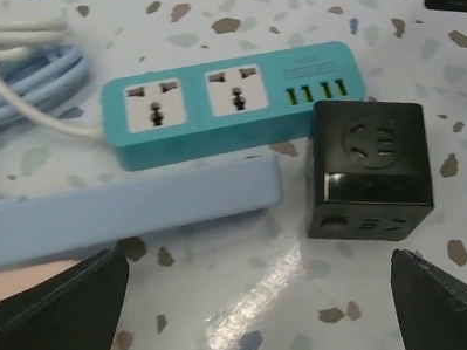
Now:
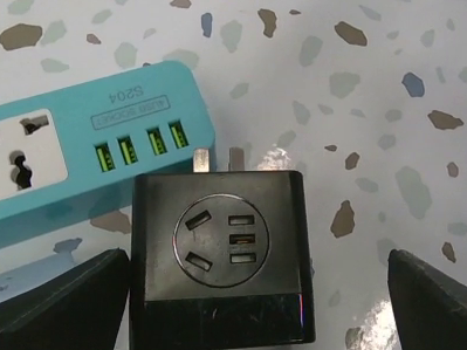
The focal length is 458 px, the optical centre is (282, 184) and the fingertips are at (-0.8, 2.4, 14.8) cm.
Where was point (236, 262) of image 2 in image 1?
[382, 155]
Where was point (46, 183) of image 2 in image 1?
[254, 108]
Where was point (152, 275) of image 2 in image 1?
[330, 158]
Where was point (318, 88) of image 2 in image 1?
[434, 75]
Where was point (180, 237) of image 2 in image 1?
[346, 137]
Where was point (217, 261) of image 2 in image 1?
[369, 154]
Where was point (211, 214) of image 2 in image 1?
[365, 126]
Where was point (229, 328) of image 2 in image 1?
[379, 192]
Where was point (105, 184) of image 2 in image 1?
[292, 113]
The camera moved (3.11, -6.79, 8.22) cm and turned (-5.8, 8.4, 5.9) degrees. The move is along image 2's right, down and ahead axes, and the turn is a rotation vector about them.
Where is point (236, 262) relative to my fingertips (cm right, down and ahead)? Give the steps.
Match in image 1: (382, 155)
Lens distortion: small
Without the rotation = (382, 155) rotated by (5.8, -8.4, -5.9) degrees = (308, 102)
Shift in y = 102 − 262 = -160 px
Pixels from centre = 102 − 184 = -82 px
Depth = (focal length × move down − pixels from centre × move ahead) / shift = (458 × (-6.79) − (-82) × 8.22) / (-160) = (-3109.82 − (-674.04)) / (-160) = -2435.78 / (-160) = 15.2 cm
Right of the camera = (x − centre x) × depth / focal length = (236 − 282) × 15.2 / 458 = -1.5 cm
Down from the camera = (y − centre y) × depth / focal length = (262 − 184) × 15.2 / 458 = 2.6 cm
Offset = (right, down, depth) − fingertips = (-1.5, 2.6, 15.2) − (-0.8, 2.4, 14.8) = (-0.7, 0.2, 0.4) cm
Between the fingers? yes
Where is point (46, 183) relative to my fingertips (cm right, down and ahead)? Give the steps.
Match in image 1: (254, 108)
Lens distortion: small
Without the rotation = (254, 108) rotated by (5.8, -8.4, -5.9) degrees = (174, 64)
Shift in x = 174 − 46 = 128 px
Pixels from centre = 174 − 282 = -108 px
Depth = (focal length × move right − pixels from centre × move ahead) / shift = (458 × 3.11 − (-108) × 8.22) / 128 = (1424.38 − (-887.76)) / 128 = 2312.14 / 128 = 18.1 cm
Right of the camera = (x − centre x) × depth / focal length = (46 − 282) × 18.1 / 458 = -9.3 cm
Down from the camera = (y − centre y) × depth / focal length = (183 − 184) × 18.1 / 458 = 0.0 cm
Offset = (right, down, depth) − fingertips = (-9.3, 0.0, 18.1) − (-0.8, 2.4, 14.8) = (-8.5, -2.4, 3.3) cm
Between the fingers? no
